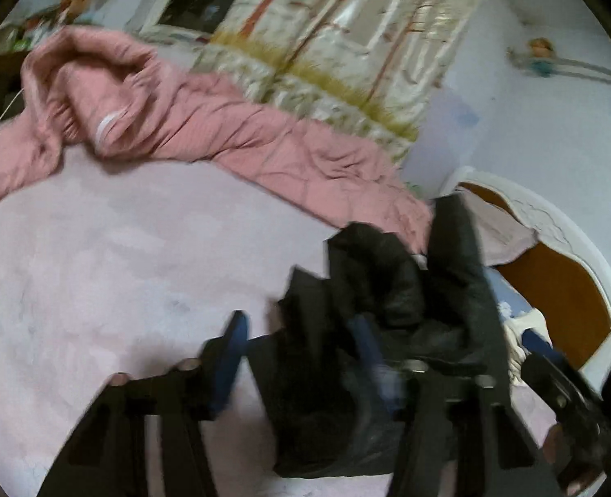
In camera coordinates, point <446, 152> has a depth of 134 cm.
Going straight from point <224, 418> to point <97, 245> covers 22 cm.
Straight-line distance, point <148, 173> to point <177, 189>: 8 cm.
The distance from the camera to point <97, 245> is 21 cm.
